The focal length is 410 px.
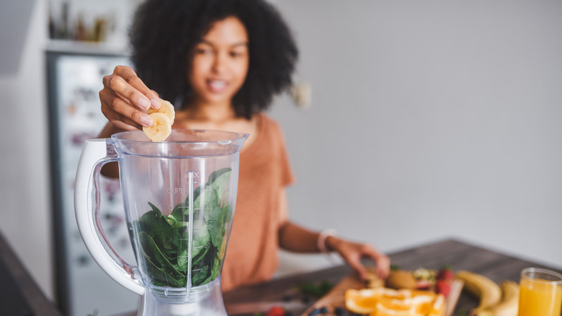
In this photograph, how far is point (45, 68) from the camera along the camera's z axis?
8.74ft

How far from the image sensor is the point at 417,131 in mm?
2363

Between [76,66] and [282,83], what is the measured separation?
1768 mm

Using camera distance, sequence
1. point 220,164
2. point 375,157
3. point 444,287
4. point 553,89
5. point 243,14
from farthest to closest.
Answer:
point 375,157
point 553,89
point 243,14
point 444,287
point 220,164

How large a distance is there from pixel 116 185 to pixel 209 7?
6.54 feet

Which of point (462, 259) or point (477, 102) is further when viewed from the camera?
point (477, 102)

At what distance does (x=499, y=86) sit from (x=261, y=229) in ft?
4.41

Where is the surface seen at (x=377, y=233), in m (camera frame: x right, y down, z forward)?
(0.62, 0.48, 2.65)

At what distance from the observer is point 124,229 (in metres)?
2.83

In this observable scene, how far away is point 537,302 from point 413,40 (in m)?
1.83

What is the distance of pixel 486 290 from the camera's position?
1032 millimetres

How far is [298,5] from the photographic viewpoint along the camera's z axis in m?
3.03

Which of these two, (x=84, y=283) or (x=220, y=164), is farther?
(x=84, y=283)

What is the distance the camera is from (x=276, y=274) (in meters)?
2.13

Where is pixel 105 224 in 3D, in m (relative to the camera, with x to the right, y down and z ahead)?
(-1.17, 0.44, 2.75)

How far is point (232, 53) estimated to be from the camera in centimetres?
113

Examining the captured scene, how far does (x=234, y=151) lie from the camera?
50 centimetres

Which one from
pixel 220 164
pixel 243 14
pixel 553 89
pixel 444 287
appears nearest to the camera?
pixel 220 164

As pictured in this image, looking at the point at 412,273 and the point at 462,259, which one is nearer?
the point at 412,273

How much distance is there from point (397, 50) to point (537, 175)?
1004mm

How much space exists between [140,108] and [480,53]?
1.97m

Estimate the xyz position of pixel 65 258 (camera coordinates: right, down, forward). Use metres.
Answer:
(-1.41, 0.66, 2.70)

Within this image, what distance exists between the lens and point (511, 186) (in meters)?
1.97
